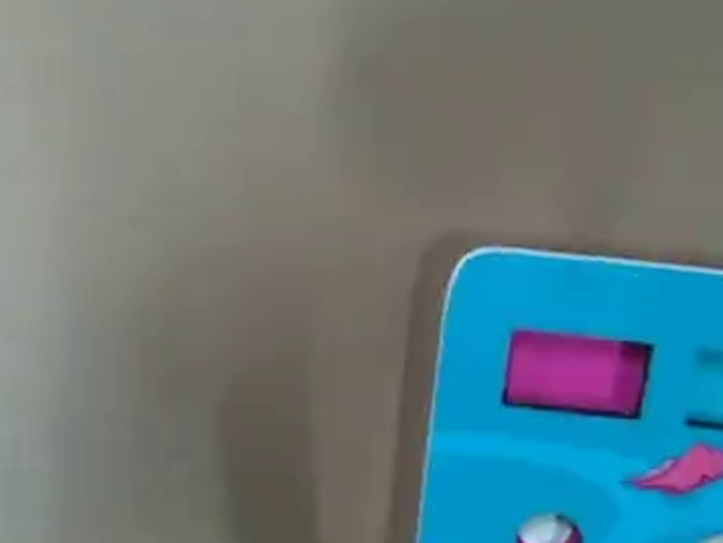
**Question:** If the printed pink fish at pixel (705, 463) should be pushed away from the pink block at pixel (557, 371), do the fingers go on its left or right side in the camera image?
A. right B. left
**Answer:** B

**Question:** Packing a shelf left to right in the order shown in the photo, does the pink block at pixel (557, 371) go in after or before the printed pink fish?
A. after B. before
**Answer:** B

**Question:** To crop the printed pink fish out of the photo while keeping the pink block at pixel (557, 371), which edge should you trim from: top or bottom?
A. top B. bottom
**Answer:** B

